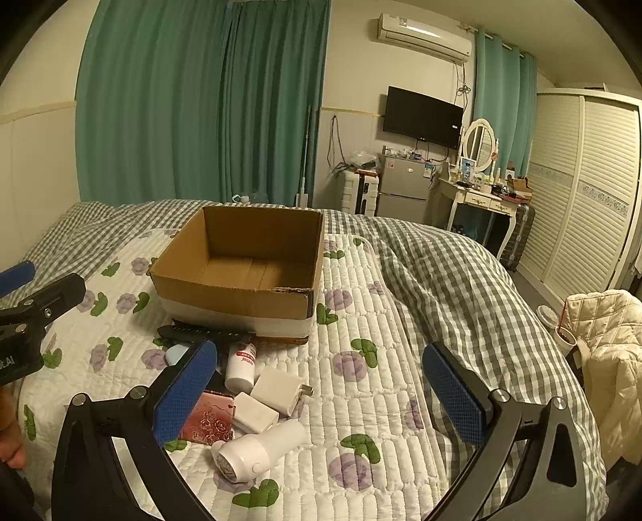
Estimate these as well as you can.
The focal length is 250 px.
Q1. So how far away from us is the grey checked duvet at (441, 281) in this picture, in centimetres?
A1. Around 37.7 cm.

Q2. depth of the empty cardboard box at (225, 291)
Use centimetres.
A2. Around 26.9 cm.

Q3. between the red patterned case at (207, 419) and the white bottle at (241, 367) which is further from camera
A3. The white bottle.

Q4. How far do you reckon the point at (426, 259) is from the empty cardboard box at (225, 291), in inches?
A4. Around 13.7 in.

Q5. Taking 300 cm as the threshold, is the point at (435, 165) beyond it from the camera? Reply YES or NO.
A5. NO.

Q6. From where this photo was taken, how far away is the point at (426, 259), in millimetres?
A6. Around 431 mm.

